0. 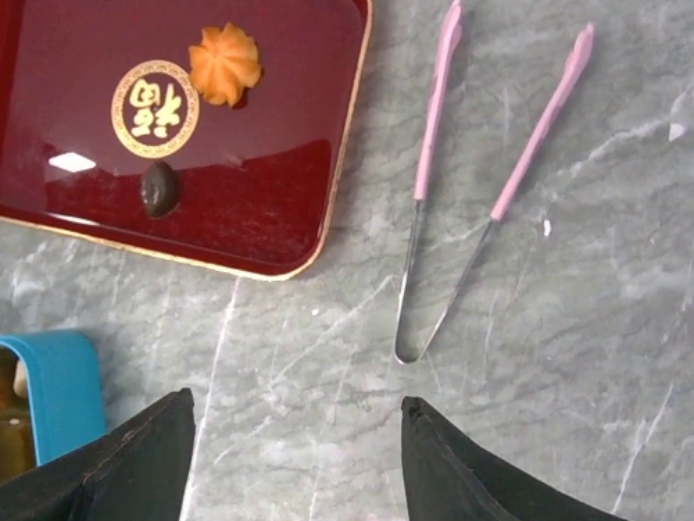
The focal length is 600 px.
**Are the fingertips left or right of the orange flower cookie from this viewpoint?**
Right.

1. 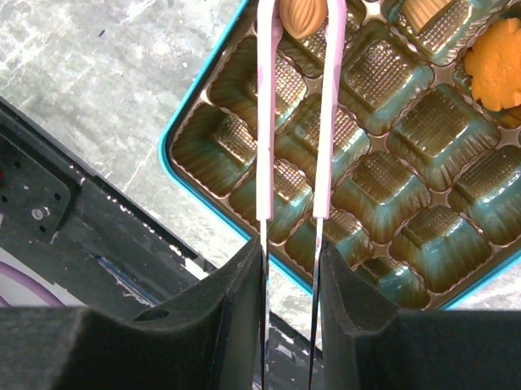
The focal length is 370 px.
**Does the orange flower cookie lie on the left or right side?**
Right.

